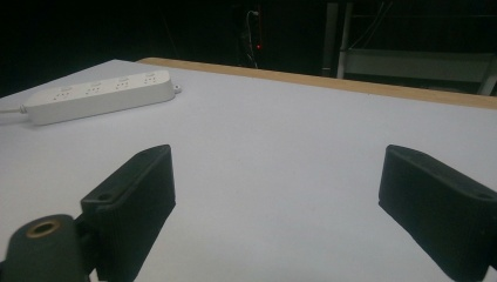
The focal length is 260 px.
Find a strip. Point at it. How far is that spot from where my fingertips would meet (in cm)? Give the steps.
Where the fingertips would meet: at (268, 155), depth ≈ 11.2 cm
Strip: at (96, 93), depth ≈ 37.5 cm
Forward = object depth - fingertip depth = 37.5 - 11.2 = 26.3 cm
Right of the fingertips ≈ -23.3 cm
Down from the fingertips ≈ -7.7 cm
Total distance = sqrt(forward^2 + right^2 + down^2) = sqrt(26.3^2 + (-23.3)^2 + (-7.7)^2) = 36.0 cm
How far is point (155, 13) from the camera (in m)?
1.46
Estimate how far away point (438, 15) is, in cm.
158.6
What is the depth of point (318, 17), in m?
1.71
